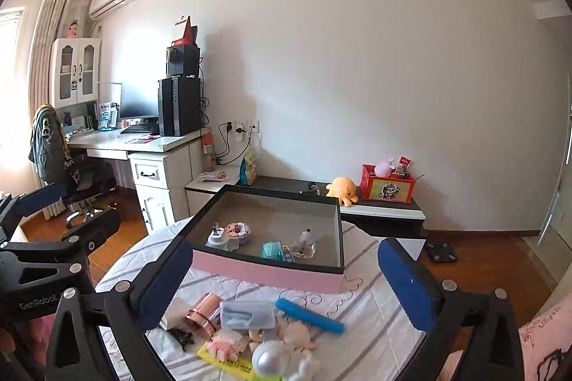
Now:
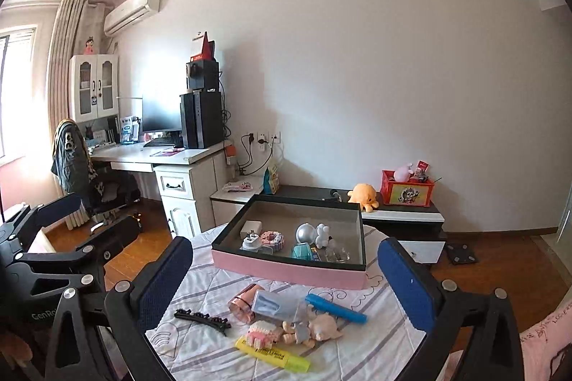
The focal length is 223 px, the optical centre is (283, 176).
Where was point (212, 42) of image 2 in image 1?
[195, 27]
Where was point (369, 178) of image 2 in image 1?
[349, 172]
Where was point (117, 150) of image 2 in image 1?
[94, 136]
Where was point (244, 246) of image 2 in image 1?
[210, 242]
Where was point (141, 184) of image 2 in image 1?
[117, 172]
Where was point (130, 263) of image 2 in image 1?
[105, 254]
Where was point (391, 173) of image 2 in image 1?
[372, 167]
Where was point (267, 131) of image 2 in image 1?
[246, 120]
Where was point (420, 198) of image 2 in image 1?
[401, 194]
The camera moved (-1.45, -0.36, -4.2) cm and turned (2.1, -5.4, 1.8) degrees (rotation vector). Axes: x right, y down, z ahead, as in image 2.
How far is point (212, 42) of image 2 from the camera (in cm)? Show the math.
Same point in image 1: (195, 27)
Lens distortion: too large to triangulate
Depth ≈ 128.9 cm
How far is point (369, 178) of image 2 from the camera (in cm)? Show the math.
Same point in image 1: (349, 172)
Lens distortion: small
With the camera's turn undone = (349, 172) rotated by (-2.1, 5.4, -1.8) degrees = (373, 178)
Shift in x = 373 − 369 = 4 px, too small to triangulate
Depth ≈ 148.6 cm
